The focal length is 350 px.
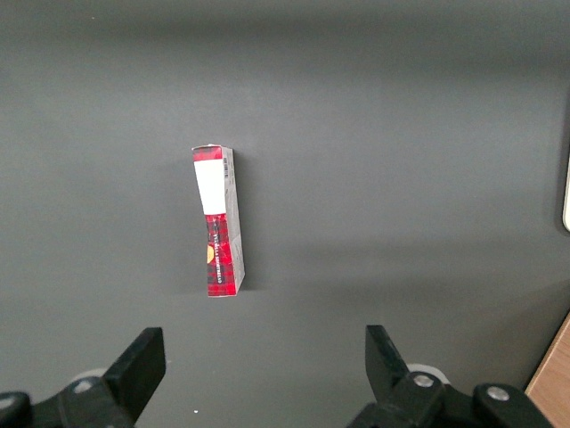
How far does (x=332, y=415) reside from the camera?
60.8cm

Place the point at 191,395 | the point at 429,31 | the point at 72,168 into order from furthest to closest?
the point at 191,395 > the point at 72,168 > the point at 429,31

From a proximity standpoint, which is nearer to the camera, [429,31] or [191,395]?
[429,31]

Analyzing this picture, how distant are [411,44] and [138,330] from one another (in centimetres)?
63.1

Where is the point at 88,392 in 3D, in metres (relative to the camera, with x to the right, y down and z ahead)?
(-0.055, 0.048, 0.094)

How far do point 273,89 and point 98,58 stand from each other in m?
0.253

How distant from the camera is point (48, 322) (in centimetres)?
56.6

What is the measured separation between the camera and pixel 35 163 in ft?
1.698

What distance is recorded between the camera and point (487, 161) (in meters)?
0.515

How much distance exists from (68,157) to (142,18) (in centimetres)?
23.0

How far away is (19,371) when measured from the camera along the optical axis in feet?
1.916

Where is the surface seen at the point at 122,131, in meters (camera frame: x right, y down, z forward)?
(-0.244, -0.129, 0.508)

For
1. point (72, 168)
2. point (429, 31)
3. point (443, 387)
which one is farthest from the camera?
point (72, 168)

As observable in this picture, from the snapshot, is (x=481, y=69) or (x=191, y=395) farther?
(x=191, y=395)

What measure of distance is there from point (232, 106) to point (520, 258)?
19.82 inches

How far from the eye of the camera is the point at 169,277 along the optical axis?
1.805 feet

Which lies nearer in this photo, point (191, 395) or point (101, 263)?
point (101, 263)

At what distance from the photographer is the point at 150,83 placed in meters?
0.495

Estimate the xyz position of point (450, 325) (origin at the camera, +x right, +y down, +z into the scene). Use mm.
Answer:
(269, 177, 567)

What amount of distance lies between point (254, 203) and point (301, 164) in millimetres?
93

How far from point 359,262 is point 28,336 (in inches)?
21.97

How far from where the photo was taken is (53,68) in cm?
49.2

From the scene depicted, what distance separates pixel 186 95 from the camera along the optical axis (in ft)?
1.636
